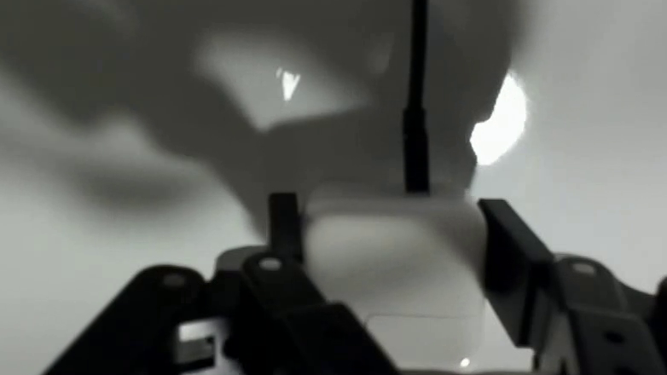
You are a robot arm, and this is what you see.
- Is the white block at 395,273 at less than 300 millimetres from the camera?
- yes
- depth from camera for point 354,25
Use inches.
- roughly 5.9 inches
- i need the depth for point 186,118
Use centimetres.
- roughly 16.0 centimetres
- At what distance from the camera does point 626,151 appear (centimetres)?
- roughly 17.6 centimetres
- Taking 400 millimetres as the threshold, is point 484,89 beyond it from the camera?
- no
